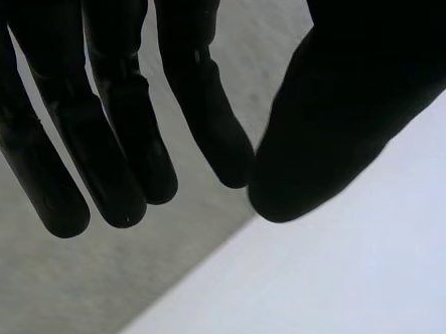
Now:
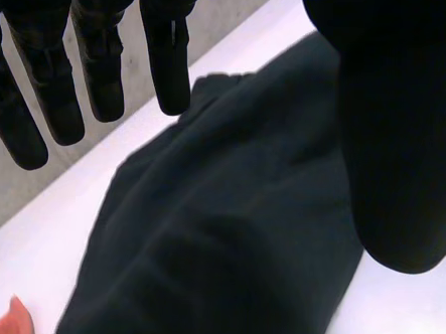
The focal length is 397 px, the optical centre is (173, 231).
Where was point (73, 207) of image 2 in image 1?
[289, 267]
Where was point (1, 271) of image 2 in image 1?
out of view
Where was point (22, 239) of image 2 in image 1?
[222, 301]
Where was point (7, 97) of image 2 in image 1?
on the gripper
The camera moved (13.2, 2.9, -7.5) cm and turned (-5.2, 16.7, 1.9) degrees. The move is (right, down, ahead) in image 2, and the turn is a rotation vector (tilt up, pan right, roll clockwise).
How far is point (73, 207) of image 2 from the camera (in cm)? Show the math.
In image 1: (289, 267)
Lens distortion: small
Corrected for the turn = (289, 267) rotated by (5.2, -16.7, -1.9) degrees = (170, 228)
Disparity in x = 170 - 73 = 97 px
Pixels from centre = 170 - 173 = -3 px
Depth = (focal length · move right - pixels from centre · move ahead) / disparity = (397 · 13.2 - (-3) · (-7.5)) / 97 = (5240.4 - 22.5) / 97 = 5217.9 / 97 = 53.8 cm
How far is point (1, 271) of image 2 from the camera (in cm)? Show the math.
In image 1: out of view, so can't triangulate
Estimated depth ≈ 51.1 cm
